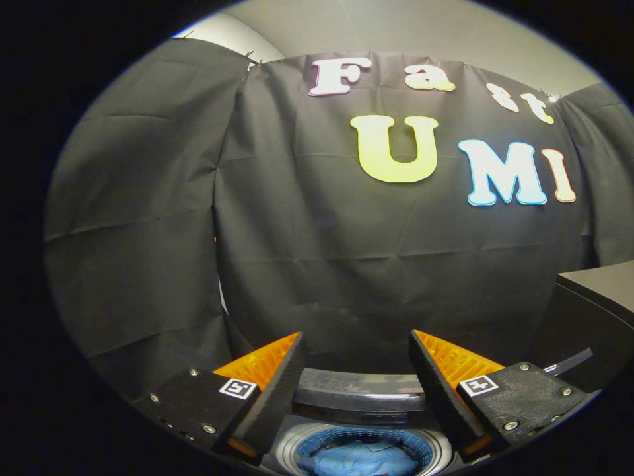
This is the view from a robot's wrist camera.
What is the depth value of the surface at [323, 361] (centimeters)? Leave out the unit.
=> 66.3
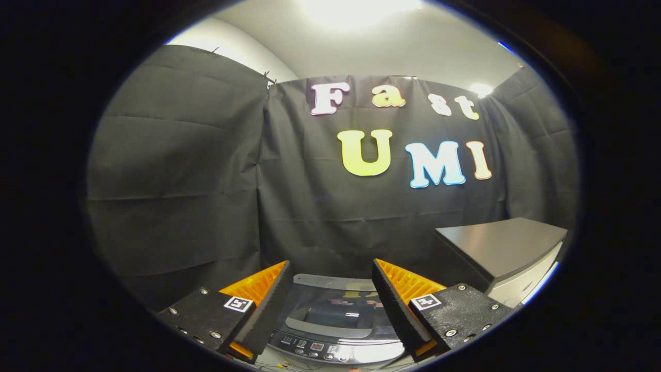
What is the depth value of the surface at [467, 183] (centimeters)? Leave out the unit.
=> 79.4
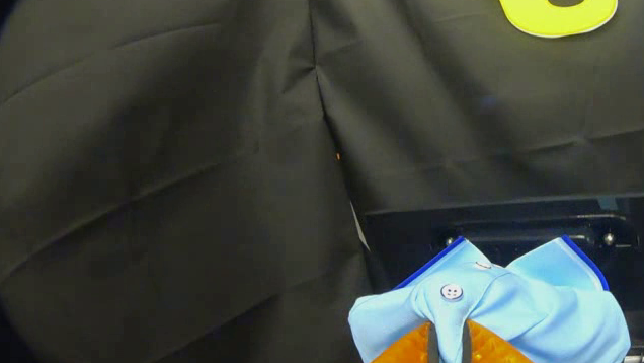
What is the depth value of the surface at [536, 93] (centimeters)? Leave out the unit.
=> 57.4
